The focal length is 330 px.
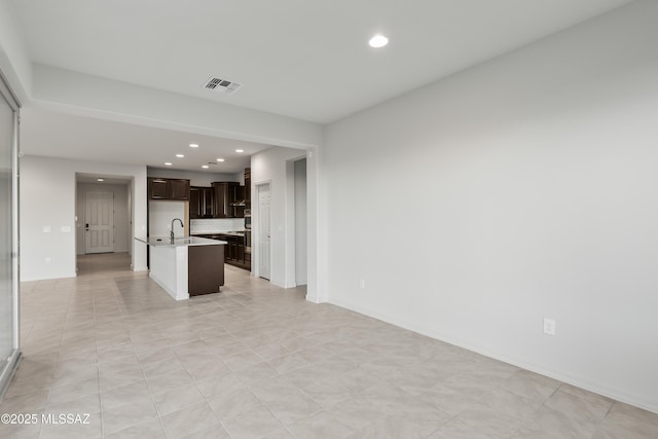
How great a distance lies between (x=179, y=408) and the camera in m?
2.31

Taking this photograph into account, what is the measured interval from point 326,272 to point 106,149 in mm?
5112

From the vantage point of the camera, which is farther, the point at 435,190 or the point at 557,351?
the point at 435,190

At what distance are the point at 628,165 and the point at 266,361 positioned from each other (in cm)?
324

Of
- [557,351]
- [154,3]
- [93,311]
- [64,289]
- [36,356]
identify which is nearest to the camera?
[154,3]

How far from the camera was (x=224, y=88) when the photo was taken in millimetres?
3689

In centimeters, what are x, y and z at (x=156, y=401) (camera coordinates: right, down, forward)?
(-124, 131, 240)

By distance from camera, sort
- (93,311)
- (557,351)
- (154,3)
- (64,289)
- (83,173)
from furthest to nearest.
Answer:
(83,173)
(64,289)
(93,311)
(557,351)
(154,3)

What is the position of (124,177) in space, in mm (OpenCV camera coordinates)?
(-5365, -1108, 8766)

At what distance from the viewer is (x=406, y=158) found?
3.92 m

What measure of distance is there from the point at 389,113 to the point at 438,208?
139cm

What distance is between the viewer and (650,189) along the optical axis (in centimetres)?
226

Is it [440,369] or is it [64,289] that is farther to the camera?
[64,289]

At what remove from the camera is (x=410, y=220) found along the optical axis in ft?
12.7

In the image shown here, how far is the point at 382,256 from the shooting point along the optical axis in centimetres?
424

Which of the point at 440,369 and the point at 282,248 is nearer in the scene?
the point at 440,369

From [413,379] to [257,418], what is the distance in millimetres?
1264

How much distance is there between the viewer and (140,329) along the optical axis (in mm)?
3951

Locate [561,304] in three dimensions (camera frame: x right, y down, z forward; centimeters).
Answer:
(186, 68, 266)

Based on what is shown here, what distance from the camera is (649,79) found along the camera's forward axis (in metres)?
2.26

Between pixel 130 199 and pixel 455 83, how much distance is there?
33.6 feet

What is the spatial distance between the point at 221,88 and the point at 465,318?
3542mm

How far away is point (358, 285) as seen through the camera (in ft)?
15.2
